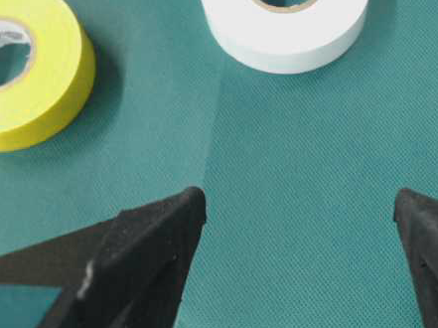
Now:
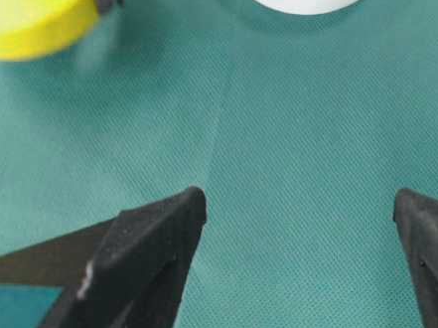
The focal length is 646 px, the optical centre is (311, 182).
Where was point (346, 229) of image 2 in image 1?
[328, 277]
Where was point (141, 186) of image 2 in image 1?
hidden
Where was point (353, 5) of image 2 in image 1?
[331, 63]
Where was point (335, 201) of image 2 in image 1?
[317, 251]
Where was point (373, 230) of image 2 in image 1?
[354, 277]
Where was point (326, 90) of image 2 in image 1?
[307, 145]
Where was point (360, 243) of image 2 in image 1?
[341, 290]
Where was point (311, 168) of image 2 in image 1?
[294, 220]
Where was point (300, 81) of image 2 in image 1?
[283, 136]
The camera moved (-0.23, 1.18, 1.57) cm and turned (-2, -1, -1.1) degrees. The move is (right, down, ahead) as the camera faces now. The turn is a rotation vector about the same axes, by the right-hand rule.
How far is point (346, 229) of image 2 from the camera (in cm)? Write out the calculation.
Match in image 1: (328, 277)
Lens distortion: small
With the camera's turn undone = (328, 277) rotated by (2, 1, 1.1) degrees = (338, 255)
Shift in y = 255 - 229 = 26 px
Pixels from centre = 255 - 182 = 73 px
Depth = (focal length * move down - pixels from centre * move ahead) / shift = (646 * 1.18 - 73 * 1.57) / 26 = (762.28 - 114.61) / 26 = 647.67 / 26 = 24.9 cm
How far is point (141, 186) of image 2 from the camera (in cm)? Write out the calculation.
Match in image 1: hidden, so can't triangulate
Estimated depth: about 25.5 cm
